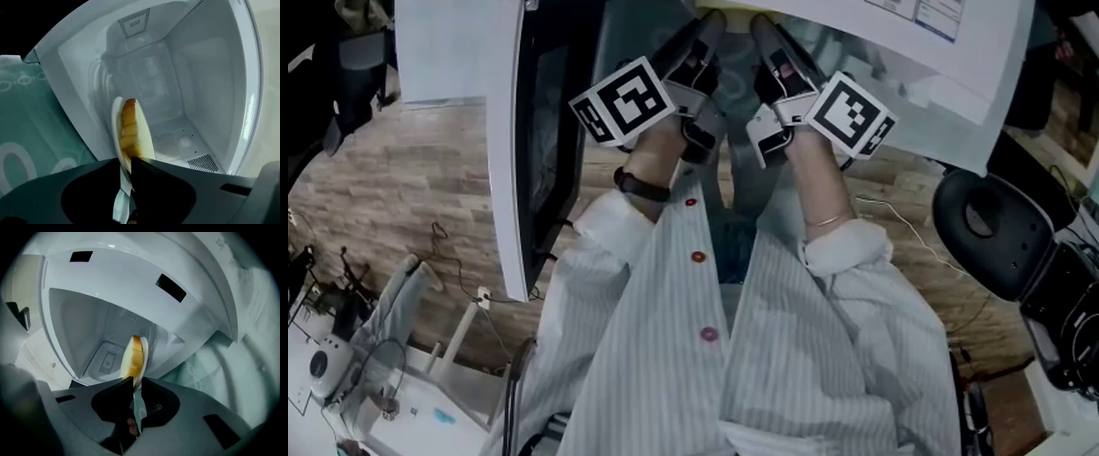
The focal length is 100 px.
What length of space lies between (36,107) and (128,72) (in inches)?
10.50

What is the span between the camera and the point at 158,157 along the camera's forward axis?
252 mm

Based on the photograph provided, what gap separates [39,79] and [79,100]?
0.054 metres

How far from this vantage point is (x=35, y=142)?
0.193 feet

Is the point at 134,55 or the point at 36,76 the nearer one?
the point at 36,76

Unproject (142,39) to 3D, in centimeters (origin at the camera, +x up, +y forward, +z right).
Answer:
(19.9, 25.0, 1.2)

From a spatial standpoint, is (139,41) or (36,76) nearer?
(36,76)

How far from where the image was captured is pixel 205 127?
24.6 cm

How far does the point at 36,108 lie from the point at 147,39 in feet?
0.973

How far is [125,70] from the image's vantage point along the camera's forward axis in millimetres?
294

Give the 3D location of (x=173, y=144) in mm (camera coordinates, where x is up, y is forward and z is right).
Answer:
(-90, 273, 95)

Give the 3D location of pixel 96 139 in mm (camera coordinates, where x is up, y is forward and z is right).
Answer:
(-32, 107, -49)

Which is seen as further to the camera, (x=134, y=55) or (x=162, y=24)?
(x=134, y=55)

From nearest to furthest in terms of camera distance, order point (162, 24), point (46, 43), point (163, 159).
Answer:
point (46, 43)
point (162, 24)
point (163, 159)

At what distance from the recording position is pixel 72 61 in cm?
7.7

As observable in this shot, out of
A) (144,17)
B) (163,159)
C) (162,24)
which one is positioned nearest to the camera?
(144,17)

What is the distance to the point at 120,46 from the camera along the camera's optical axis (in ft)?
0.791

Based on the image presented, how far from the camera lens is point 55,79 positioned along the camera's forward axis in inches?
2.97

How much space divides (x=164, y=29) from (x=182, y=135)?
0.938 ft

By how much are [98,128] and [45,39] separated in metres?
0.102

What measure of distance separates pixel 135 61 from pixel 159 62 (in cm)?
7.3

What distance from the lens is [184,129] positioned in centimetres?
30.7

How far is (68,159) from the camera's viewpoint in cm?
8.8
